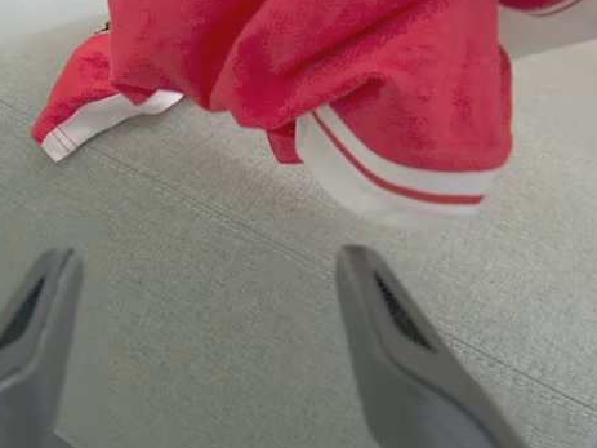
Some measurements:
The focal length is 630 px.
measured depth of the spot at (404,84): 18.7 centimetres
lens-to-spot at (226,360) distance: 35.2 centimetres
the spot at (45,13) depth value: 63.4 centimetres
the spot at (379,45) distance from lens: 18.6 centimetres
